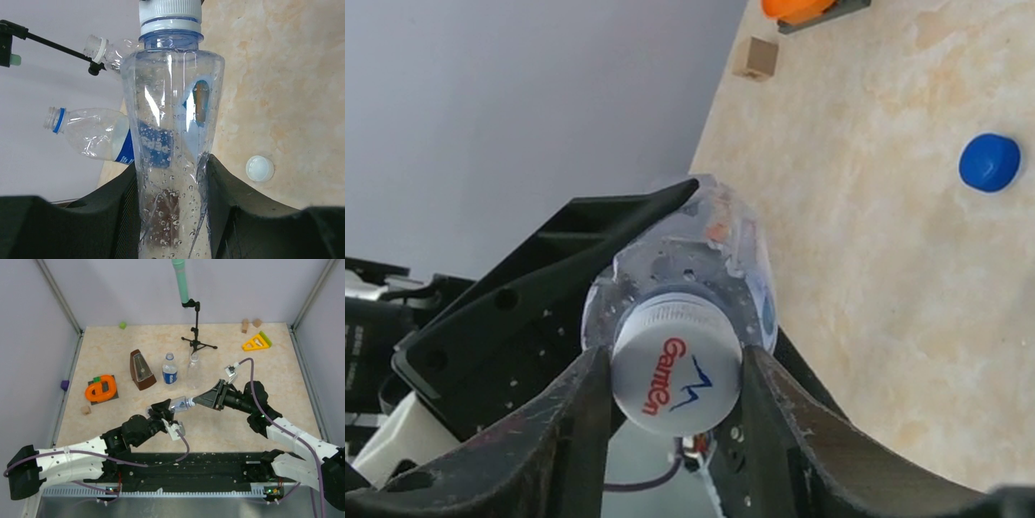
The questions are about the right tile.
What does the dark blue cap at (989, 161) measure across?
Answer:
0.029 m.
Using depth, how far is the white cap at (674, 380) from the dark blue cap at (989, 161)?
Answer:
0.252 m.
